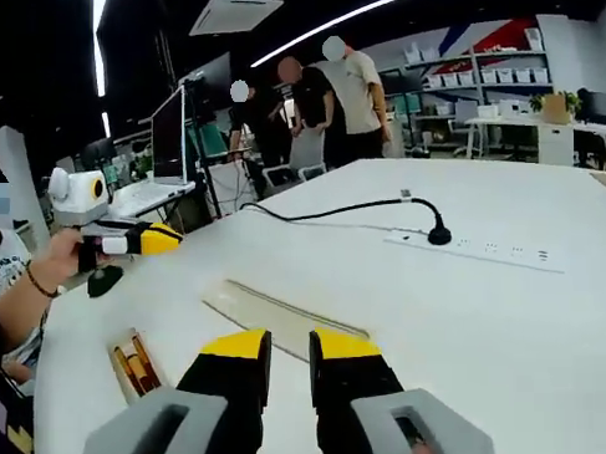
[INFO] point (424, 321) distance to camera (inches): 9.1
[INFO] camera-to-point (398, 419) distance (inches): 2.1
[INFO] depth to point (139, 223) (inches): 12.3
